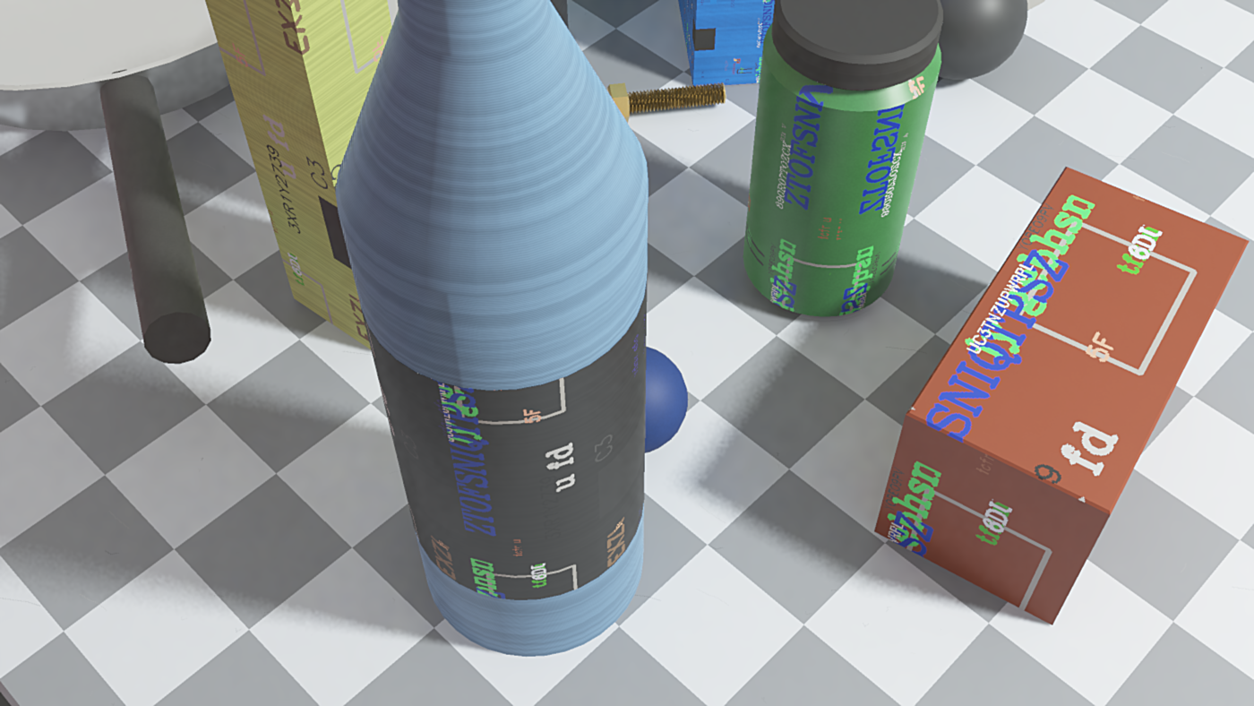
Operator: Would the box @ (x=1053, y=391) make it through a 4 centimeters-wide passage? (Y/N)
Robot: N.
Operator: Could you tell me how long the box @ (x=1053, y=391) is in the real world? Measure in cm. Digits only.
Robot: 14.8
Operator: How far apart, point to point, are the box @ (x=1053, y=391) and the jar @ (x=837, y=148)? Measure in cm. Digits only.
Robot: 10.9
Operator: Which is the more faraway one, the box @ (x=1053, y=391) or the bolt?
Robot: bolt
